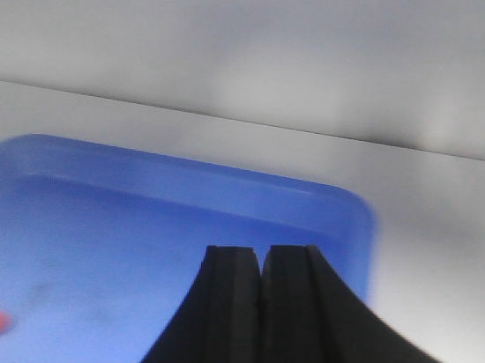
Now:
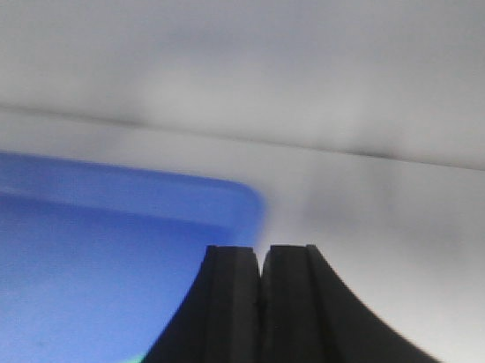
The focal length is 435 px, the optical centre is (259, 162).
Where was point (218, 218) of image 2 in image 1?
[317, 224]
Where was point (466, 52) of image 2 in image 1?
out of view
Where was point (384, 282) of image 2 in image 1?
out of view
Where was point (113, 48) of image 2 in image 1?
[192, 35]
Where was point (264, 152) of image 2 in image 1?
[346, 148]
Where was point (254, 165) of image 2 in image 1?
[339, 162]
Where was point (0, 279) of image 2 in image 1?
[109, 281]
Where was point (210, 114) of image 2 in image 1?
[288, 106]
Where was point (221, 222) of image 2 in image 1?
[320, 228]
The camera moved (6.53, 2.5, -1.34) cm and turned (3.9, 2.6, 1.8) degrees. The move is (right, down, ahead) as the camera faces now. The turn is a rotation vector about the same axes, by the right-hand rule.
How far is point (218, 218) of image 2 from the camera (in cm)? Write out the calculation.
Match in image 1: (317, 224)
Lens distortion: small
Without the rotation = (317, 224) rotated by (-3.9, -2.6, -1.8) degrees = (300, 253)
Parallax in x = 300 - 218 = 82 px
Pixels from centre = 300 - 259 = 41 px
Depth = (focal length * move right - pixels from centre * move ahead) / parallax = (435 * 6.53 - 41 * (-1.34)) / 82 = (2840.55 - (-54.94)) / 82 = 2895.49 / 82 = 35.3 cm
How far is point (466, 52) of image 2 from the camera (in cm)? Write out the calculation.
Match in image 1: out of view, so can't triangulate
Estimated depth ≈ 40.0 cm
